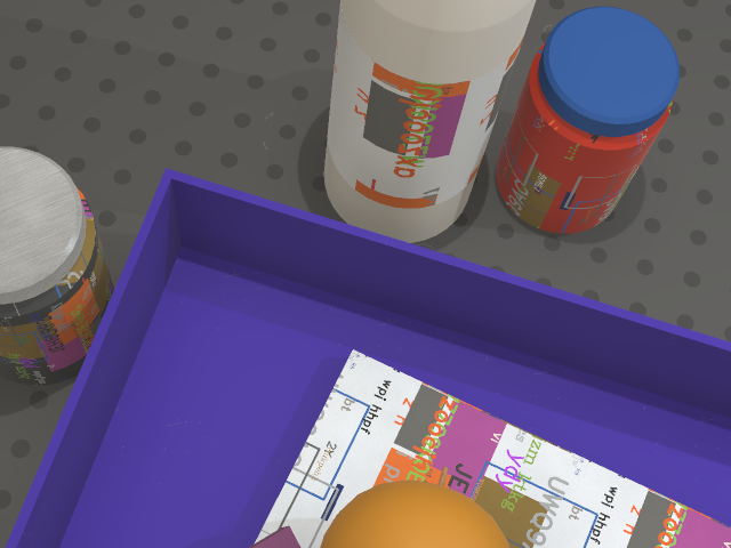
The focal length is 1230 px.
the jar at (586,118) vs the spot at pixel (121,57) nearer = the jar at (586,118)
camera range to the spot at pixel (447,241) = 62 cm
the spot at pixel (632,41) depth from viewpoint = 54 cm
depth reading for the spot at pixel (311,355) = 59 cm
